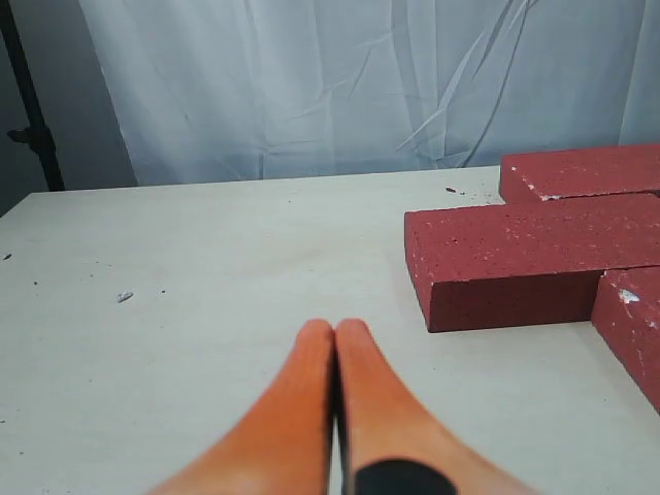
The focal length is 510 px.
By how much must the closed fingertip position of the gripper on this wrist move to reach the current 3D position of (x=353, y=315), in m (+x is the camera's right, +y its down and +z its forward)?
(0.020, 0.047, 0.320)

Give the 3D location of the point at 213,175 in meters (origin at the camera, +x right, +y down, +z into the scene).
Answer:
(-0.171, -0.073, 0.761)

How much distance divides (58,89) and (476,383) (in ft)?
2.19

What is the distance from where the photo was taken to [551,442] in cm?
31.9

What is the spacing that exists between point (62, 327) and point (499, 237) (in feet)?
1.28

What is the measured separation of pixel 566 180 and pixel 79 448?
1.620 feet

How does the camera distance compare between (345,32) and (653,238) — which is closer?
(653,238)

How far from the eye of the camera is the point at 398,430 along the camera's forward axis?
73mm

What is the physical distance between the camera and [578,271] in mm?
389

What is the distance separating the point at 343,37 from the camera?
2.177 ft

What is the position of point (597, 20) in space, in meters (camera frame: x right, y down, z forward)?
(0.346, -0.263, 0.660)

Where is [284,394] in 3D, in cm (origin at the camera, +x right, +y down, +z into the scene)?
(-0.7, 2.8, 8.3)

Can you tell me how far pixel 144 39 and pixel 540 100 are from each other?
1.774 feet

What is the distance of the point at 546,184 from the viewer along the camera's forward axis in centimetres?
53.0

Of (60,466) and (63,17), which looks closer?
(60,466)

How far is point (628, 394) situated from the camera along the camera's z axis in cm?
34.8

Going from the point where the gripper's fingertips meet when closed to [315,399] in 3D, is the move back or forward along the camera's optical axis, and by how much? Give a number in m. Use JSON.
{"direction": "back", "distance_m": 0.038}

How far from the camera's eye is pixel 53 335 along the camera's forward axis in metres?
0.44

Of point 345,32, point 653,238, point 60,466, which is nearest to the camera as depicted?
point 60,466

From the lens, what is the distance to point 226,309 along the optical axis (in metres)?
0.46

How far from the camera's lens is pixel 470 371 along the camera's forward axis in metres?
0.37

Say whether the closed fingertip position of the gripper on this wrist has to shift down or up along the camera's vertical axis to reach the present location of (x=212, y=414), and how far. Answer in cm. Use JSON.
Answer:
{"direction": "down", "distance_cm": 10.0}

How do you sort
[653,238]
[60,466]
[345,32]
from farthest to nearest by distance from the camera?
[345,32] > [653,238] > [60,466]

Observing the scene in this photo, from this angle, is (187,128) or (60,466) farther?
(187,128)

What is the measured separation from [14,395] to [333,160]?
0.49m

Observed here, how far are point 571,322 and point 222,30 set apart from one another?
528 millimetres

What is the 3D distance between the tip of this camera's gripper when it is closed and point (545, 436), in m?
0.26
